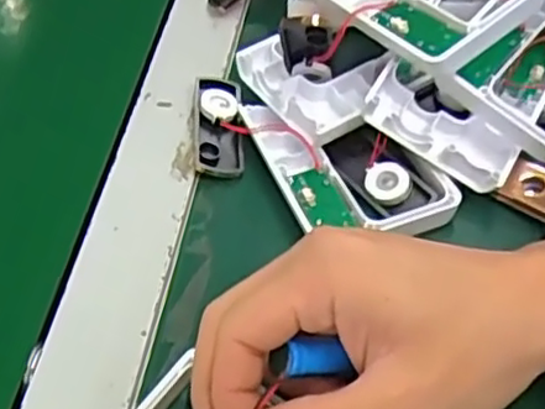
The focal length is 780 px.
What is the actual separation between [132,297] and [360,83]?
0.14 metres

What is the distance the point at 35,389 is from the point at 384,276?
0.466 ft

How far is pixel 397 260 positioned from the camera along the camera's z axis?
240 millimetres

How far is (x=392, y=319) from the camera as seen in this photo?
0.23 metres

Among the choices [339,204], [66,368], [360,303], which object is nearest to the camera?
[360,303]

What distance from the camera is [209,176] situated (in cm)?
35.4

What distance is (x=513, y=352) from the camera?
0.24 m

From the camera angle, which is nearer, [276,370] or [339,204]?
[276,370]

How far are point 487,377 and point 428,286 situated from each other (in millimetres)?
32

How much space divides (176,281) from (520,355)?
0.472ft

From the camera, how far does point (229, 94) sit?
14.95 inches

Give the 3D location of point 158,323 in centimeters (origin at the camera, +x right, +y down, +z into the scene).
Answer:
(-4.5, 4.7, 30.8)

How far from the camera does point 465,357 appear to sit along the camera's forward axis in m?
0.23

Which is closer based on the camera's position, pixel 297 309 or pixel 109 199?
pixel 297 309

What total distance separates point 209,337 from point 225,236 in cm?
7.9

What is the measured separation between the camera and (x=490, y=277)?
245 millimetres

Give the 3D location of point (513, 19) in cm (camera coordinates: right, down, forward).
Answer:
(9.9, -7.6, 32.5)

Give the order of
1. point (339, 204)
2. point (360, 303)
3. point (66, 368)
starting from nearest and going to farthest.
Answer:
point (360, 303) → point (66, 368) → point (339, 204)

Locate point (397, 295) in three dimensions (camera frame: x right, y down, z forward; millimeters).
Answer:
(37, 27, 233)

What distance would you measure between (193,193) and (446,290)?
0.481 ft

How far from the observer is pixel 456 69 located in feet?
1.06

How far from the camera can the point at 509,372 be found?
9.28 inches

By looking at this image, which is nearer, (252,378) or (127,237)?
(252,378)
